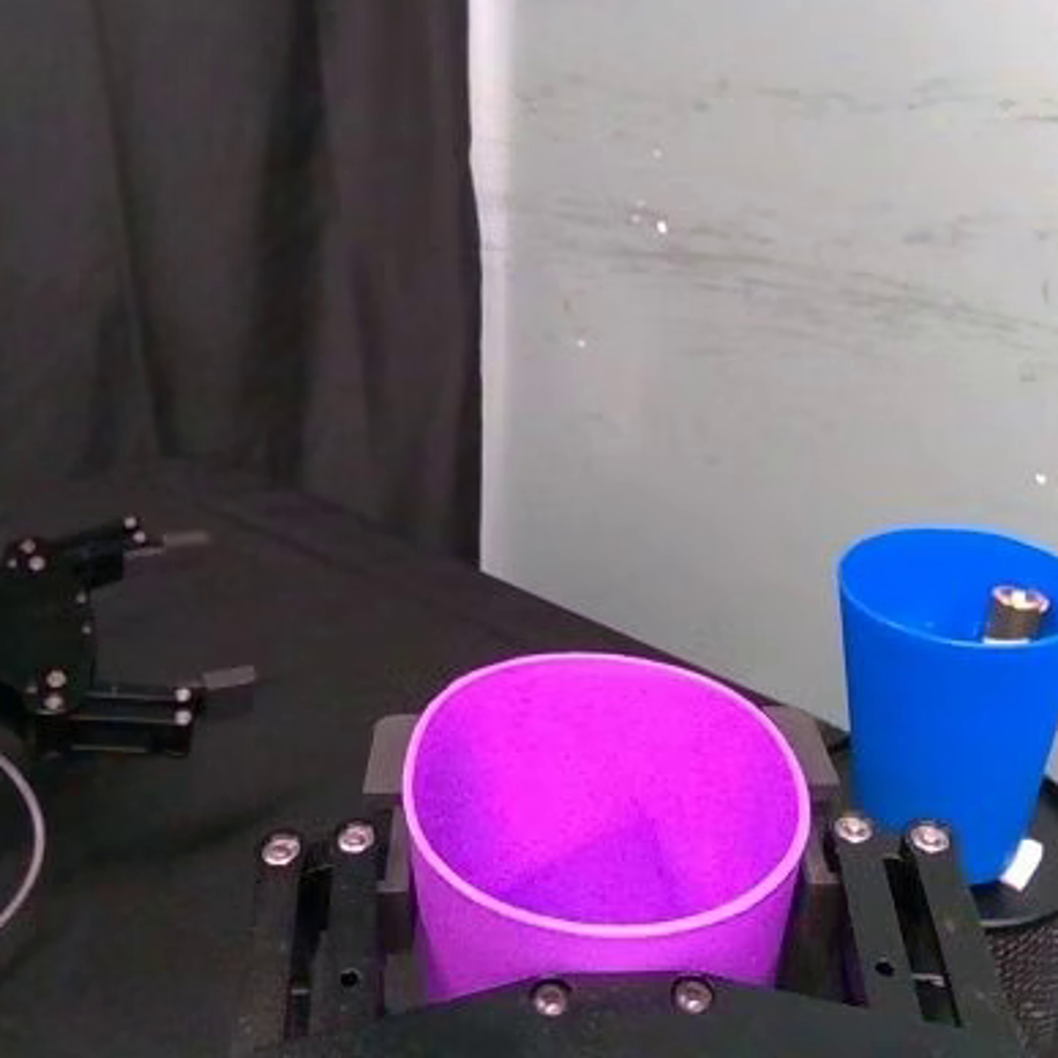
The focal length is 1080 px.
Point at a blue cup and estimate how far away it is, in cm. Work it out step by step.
Location: (955, 715)
Endpoints: (846, 664), (1057, 730)
Span in the image = √((1057 - 846)² + (730 - 664)²) = 221 px
True span ≈ 5.2 cm
Distance = focal length × true span / span in the image = 1080 × 5.2 / 221 = 25.4 cm
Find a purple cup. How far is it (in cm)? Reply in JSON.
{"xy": [609, 813], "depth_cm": 16.3}
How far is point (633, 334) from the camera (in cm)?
93.4
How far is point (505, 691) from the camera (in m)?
0.16
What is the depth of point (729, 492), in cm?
90.2
